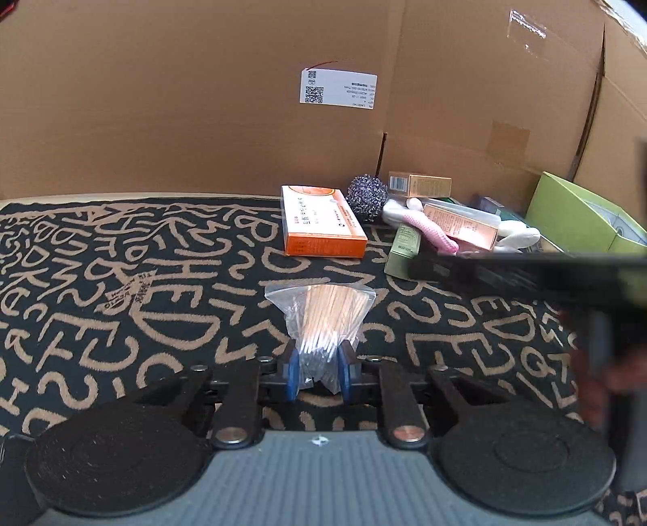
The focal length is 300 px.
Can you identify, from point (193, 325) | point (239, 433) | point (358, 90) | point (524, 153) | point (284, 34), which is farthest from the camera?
point (524, 153)

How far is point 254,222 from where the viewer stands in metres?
0.28

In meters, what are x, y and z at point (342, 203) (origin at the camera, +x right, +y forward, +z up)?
(0.022, 0.297, 0.071)

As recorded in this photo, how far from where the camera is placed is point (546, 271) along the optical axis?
0.334ft

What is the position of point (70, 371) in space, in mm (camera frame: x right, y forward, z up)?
(-148, 126, -58)

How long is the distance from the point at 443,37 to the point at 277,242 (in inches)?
11.44

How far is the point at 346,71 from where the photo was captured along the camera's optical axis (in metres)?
0.26

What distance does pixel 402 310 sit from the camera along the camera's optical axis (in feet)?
0.69

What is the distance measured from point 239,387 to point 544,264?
12.7cm

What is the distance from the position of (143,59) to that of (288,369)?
0.35m

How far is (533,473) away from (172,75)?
1.266 ft

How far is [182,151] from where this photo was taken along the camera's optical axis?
300 mm

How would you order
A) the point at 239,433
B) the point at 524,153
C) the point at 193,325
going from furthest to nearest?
the point at 524,153, the point at 193,325, the point at 239,433

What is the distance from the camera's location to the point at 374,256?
0.26 meters

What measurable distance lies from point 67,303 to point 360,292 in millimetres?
210

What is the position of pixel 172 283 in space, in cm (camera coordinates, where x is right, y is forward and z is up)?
(-10.7, 20.1, -0.7)

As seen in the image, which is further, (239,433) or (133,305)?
(133,305)

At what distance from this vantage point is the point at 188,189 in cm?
33.0

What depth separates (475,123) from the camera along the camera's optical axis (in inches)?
11.75

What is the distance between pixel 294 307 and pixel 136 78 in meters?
0.32

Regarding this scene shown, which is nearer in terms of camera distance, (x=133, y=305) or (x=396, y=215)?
(x=133, y=305)

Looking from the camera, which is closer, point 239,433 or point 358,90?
point 239,433

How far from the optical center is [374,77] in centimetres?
26.6
